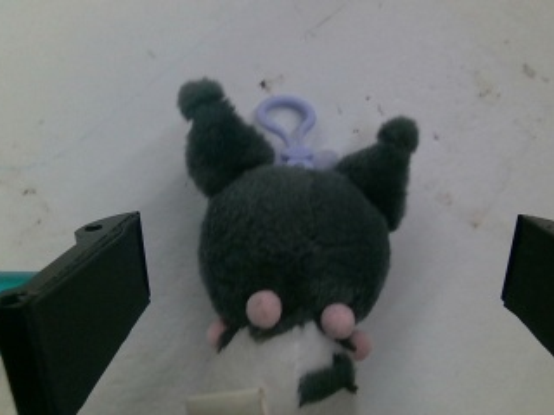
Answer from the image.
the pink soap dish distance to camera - No pink soap dish in view.
lilac clip (x, y) - column 291, row 130
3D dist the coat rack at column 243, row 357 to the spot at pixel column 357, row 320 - Coat rack not found.
